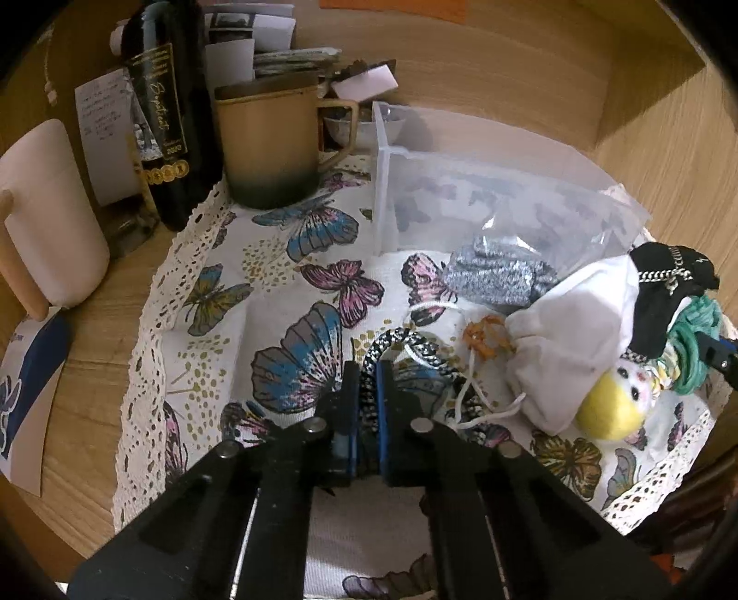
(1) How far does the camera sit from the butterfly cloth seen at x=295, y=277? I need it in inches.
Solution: It's about 6.6 in away.
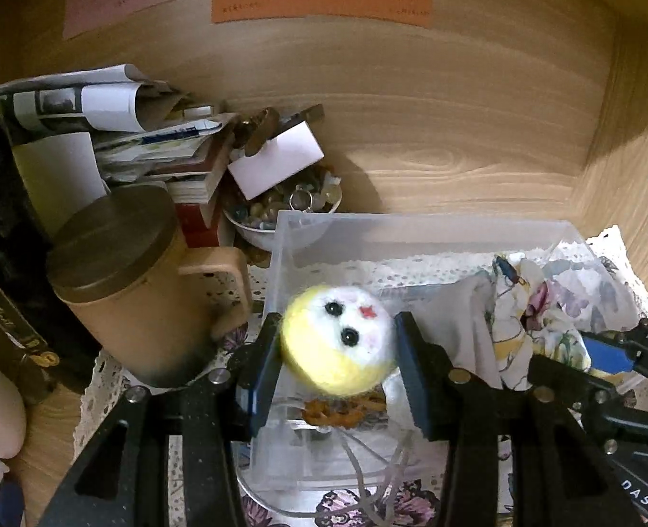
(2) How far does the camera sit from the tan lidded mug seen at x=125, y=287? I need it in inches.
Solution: It's about 4.3 in away.
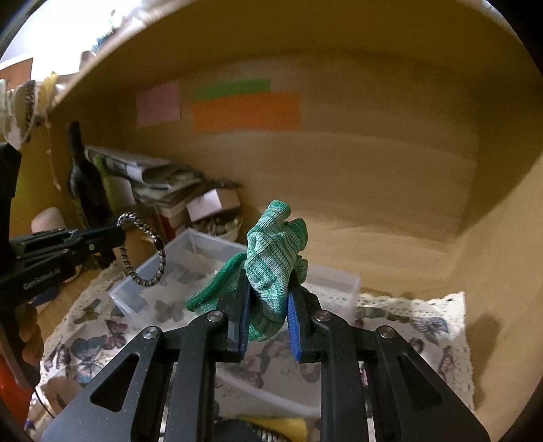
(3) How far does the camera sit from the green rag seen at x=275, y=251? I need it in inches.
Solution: It's about 4.0 in away.
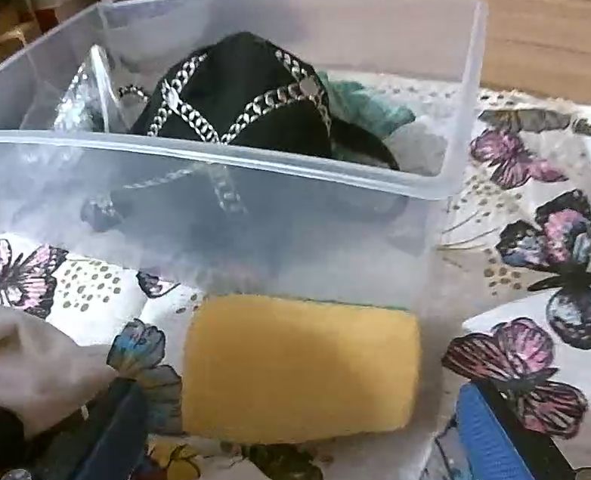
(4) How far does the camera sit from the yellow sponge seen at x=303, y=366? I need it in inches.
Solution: It's about 4.5 in away.
